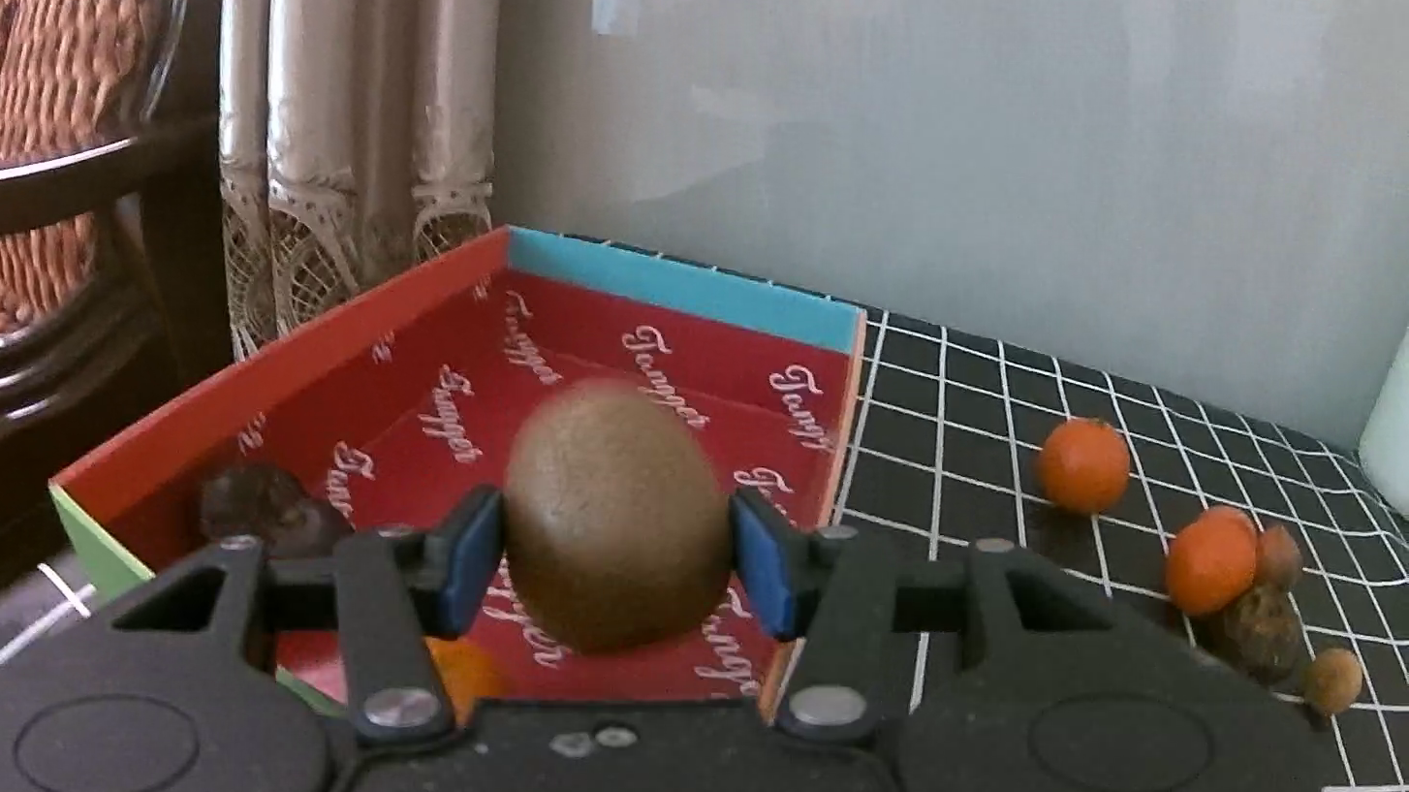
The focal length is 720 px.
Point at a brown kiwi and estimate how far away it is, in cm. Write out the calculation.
Pixel: (614, 504)
Opposite edges: (506, 532), (723, 496)
Apparent span = √((723 − 506)² + (532 − 496)²) = 220 px
Physical span ≈ 3.6 cm
Depth = focal length × physical span ÷ apparent span = 720 × 3.6 ÷ 220 = 11.8 cm
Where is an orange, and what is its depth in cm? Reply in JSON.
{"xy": [1082, 460], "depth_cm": 24.4}
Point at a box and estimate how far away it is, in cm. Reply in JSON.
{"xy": [393, 404], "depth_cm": 26.4}
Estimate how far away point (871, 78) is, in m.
0.415
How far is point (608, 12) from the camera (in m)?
0.470
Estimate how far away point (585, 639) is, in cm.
10.8
